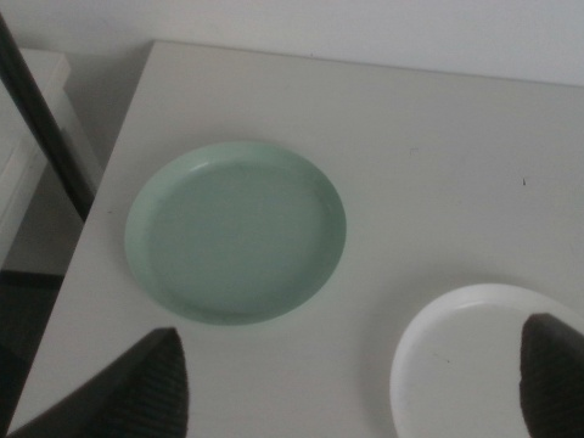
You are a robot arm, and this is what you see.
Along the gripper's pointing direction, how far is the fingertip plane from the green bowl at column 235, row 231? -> 34.9 centimetres
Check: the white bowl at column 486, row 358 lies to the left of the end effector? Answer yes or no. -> No
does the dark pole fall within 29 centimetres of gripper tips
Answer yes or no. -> No
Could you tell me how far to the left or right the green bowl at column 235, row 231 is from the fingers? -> 9.6 centimetres to the left
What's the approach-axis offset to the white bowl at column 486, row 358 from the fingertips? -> 26.6 centimetres
